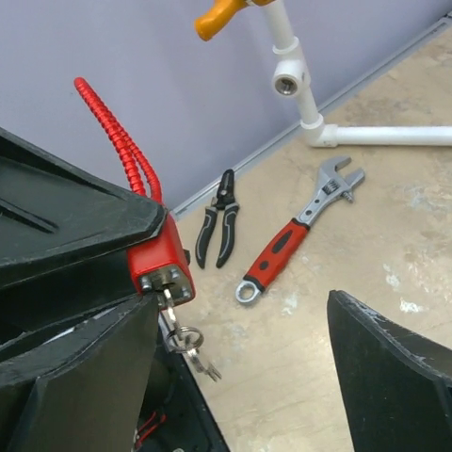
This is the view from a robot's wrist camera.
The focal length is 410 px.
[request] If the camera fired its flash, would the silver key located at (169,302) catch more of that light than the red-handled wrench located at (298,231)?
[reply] yes
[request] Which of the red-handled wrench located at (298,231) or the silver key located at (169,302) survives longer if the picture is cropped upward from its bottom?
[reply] the red-handled wrench
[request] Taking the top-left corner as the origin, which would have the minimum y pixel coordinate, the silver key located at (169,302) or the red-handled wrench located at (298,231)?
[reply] the red-handled wrench
